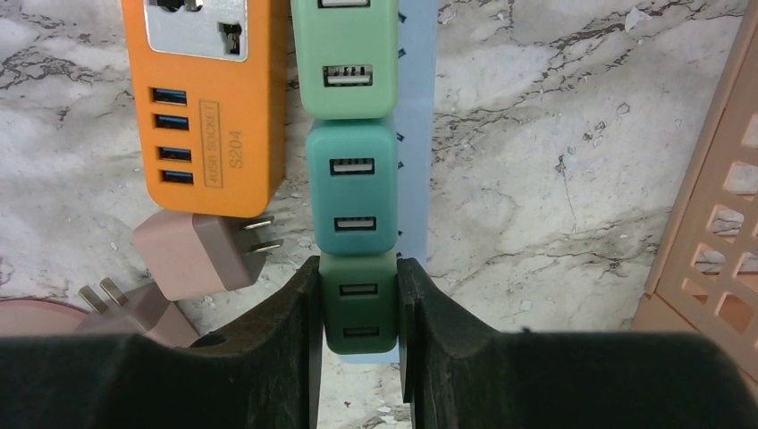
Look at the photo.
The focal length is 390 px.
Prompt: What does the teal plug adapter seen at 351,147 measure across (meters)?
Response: 0.024

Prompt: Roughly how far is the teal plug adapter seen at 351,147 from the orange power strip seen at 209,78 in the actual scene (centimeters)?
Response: 6.8

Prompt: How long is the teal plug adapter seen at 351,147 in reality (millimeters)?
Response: 40

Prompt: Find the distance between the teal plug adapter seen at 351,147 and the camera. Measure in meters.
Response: 0.103

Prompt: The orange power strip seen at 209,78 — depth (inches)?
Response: 5.3

